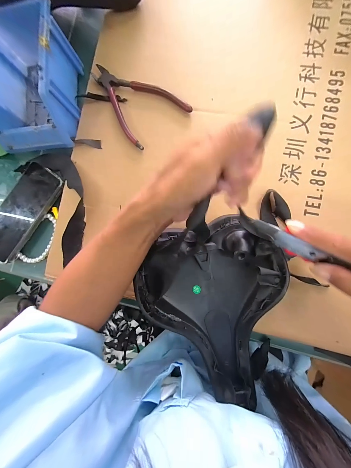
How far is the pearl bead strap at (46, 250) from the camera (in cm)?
28.8
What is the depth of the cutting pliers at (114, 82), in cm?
27.4
